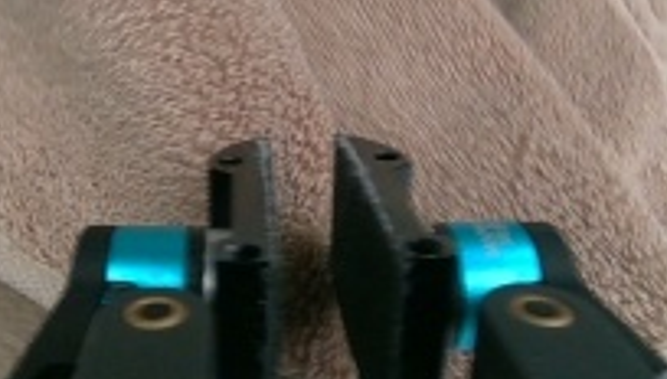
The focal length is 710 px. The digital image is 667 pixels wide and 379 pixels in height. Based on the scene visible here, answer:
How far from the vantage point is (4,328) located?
5.73 inches

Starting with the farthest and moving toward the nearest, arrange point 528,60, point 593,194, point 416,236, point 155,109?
point 528,60 > point 593,194 > point 155,109 > point 416,236

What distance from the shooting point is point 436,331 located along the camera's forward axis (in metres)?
0.083

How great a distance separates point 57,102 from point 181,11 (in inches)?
1.19

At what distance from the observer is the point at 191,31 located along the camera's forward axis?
0.432ft

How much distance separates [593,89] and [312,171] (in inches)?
3.77

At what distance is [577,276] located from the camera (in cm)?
8.3

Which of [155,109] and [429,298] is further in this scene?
[155,109]

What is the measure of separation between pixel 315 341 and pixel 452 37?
94mm

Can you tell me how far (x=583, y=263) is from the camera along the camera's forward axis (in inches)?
5.67

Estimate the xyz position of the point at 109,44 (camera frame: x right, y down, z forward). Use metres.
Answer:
(-0.043, -0.028, 0.131)

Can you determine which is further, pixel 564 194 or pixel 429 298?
pixel 564 194

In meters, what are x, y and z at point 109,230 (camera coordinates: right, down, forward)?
(-0.027, 0.005, 0.082)

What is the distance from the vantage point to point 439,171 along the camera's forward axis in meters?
0.163

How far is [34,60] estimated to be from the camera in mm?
136

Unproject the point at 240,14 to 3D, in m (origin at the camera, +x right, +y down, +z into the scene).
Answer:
(-0.018, -0.034, 0.135)

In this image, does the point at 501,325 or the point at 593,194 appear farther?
the point at 593,194

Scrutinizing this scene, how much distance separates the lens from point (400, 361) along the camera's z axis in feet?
0.275

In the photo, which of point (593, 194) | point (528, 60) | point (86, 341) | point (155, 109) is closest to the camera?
point (86, 341)

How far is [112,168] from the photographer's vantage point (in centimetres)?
12.7

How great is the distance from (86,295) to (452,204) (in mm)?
97

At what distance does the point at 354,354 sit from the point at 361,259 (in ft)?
0.042

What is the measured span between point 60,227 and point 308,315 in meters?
0.046
